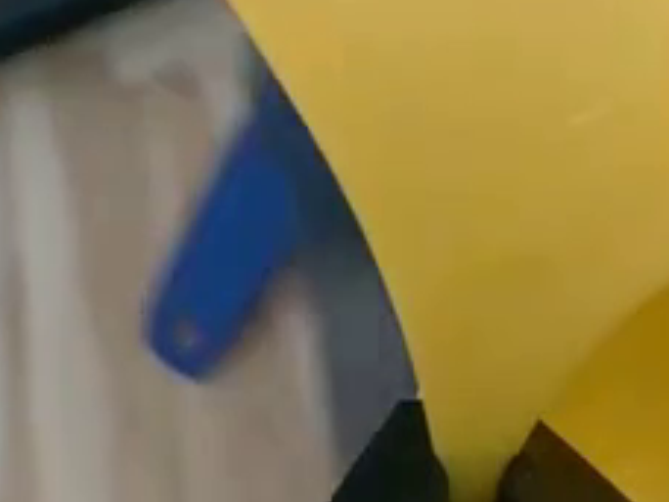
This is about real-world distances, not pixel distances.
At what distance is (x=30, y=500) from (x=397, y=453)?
8.88 inches

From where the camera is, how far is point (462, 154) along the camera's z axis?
0.086 metres

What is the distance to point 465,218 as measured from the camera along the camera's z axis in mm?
86

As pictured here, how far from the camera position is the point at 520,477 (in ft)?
0.273

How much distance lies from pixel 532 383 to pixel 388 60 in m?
0.032

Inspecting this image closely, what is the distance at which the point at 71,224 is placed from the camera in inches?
12.74

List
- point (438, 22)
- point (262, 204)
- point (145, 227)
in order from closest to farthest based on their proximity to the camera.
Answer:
point (438, 22) → point (262, 204) → point (145, 227)

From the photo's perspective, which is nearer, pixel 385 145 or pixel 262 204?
pixel 385 145

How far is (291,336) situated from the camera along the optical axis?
28.1cm

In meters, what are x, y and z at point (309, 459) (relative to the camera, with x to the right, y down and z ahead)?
(-0.007, 0.058, 0.263)

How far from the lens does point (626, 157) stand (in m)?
0.085

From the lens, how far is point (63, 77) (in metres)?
0.353

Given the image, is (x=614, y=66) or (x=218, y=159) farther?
(x=218, y=159)

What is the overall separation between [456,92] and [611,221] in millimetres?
18

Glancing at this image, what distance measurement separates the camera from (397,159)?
86 mm

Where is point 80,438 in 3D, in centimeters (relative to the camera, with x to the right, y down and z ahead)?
(-7.7, 5.7, 28.9)

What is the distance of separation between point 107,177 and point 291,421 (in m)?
0.114

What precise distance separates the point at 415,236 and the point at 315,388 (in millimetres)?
190

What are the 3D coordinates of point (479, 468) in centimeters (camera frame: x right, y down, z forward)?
(1.3, 2.0, 8.6)

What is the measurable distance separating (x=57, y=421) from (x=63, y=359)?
2.0 centimetres

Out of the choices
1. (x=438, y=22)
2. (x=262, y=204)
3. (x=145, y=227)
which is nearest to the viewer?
(x=438, y=22)

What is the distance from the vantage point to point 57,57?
35.8 centimetres

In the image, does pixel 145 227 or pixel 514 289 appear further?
pixel 145 227
